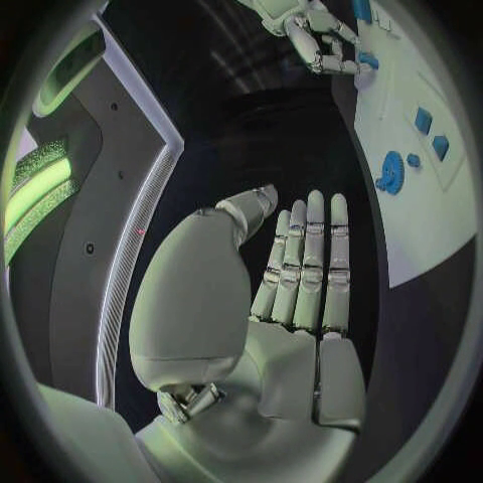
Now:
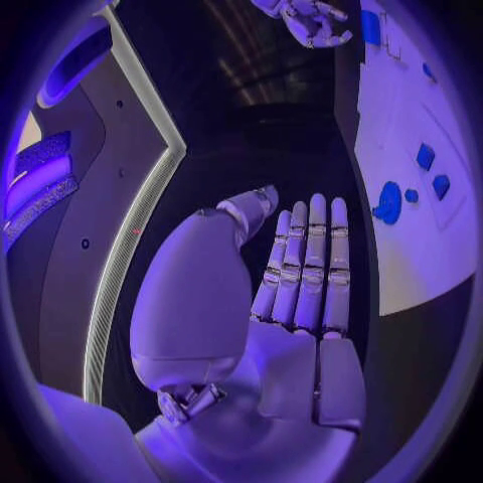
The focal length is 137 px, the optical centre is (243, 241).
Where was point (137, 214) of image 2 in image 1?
[139, 214]
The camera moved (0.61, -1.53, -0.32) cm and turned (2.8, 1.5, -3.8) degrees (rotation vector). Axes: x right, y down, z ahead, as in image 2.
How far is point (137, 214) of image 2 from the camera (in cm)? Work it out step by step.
Same point in image 1: (139, 214)
Lens distortion: too large to triangulate
Depth ≈ 126.9 cm
